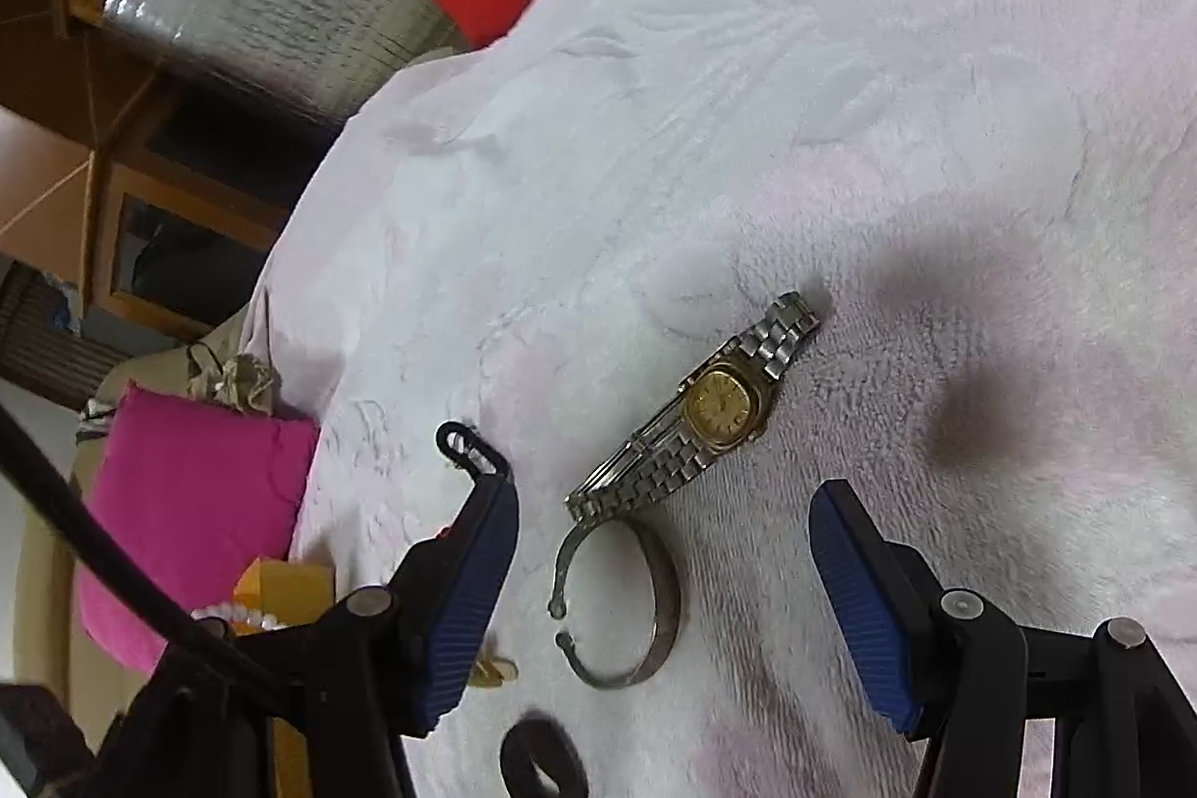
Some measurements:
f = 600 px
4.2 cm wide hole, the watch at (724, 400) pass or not Yes
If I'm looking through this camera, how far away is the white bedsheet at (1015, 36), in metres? 0.141 m
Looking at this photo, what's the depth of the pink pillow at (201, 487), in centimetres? 51.1 cm
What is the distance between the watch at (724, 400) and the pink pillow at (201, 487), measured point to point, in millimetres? 648 mm
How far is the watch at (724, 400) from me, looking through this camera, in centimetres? 17.5 cm
